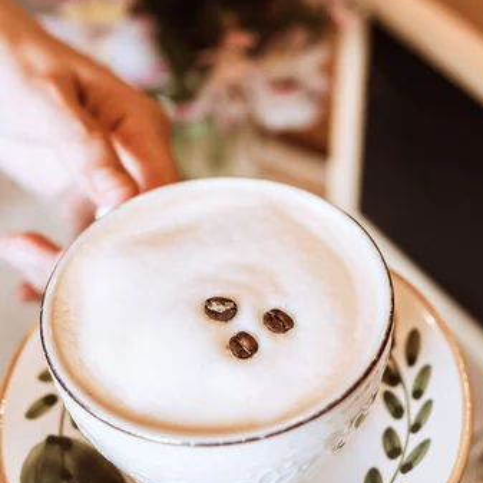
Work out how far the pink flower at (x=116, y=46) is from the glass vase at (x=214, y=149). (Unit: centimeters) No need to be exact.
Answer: 11 centimeters
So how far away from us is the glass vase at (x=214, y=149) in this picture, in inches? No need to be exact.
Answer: 30 inches
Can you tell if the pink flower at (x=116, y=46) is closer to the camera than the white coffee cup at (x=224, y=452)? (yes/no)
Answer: No
